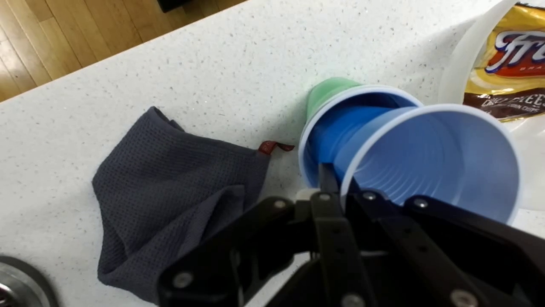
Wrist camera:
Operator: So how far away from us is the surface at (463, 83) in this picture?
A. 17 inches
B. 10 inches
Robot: B
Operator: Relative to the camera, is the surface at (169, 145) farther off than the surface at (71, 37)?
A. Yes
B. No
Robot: B
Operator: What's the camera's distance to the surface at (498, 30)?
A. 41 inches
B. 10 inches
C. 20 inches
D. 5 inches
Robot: B
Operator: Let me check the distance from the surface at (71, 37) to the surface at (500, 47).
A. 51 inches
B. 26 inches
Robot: A
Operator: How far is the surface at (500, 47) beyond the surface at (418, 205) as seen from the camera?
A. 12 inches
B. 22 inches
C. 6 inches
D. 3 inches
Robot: C
